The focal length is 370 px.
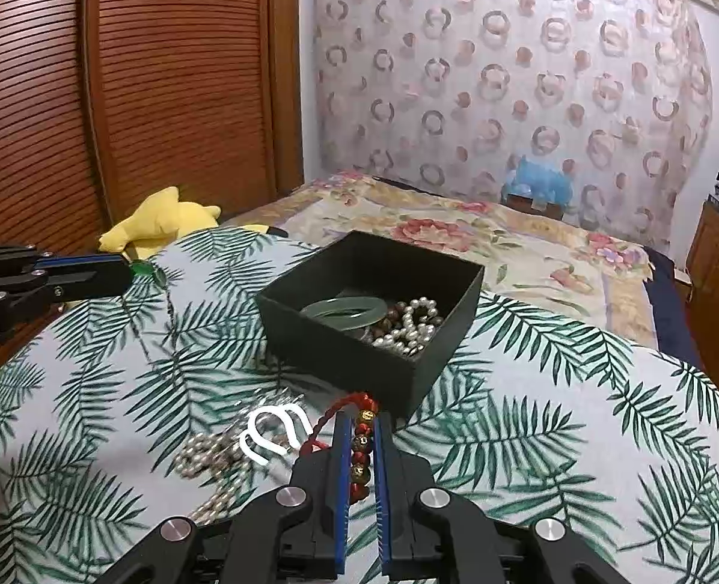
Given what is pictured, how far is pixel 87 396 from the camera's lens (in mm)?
245

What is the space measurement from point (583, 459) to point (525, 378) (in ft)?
0.264

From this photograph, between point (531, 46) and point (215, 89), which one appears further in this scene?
point (531, 46)

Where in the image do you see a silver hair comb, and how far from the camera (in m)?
(273, 430), 0.227 m

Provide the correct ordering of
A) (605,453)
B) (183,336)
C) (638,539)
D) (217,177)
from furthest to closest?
1. (217,177)
2. (183,336)
3. (605,453)
4. (638,539)

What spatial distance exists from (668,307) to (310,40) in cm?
237.3

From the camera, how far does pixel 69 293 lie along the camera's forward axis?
13.2 cm

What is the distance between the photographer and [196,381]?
0.864ft

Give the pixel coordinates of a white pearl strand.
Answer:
(210, 448)

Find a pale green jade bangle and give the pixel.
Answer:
(342,307)

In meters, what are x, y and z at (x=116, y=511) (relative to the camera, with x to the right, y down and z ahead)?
(-0.156, 0.133, 0.166)

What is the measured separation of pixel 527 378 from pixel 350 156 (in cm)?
226.4

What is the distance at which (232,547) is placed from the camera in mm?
57

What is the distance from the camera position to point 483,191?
2015mm

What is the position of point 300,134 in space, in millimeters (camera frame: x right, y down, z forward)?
(-393, -1076, 2344)

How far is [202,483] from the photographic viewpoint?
0.626 feet

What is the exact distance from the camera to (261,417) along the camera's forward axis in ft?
0.767

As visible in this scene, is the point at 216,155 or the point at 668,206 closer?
the point at 216,155

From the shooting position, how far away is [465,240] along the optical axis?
3.743 feet

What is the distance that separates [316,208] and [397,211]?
30.0 cm
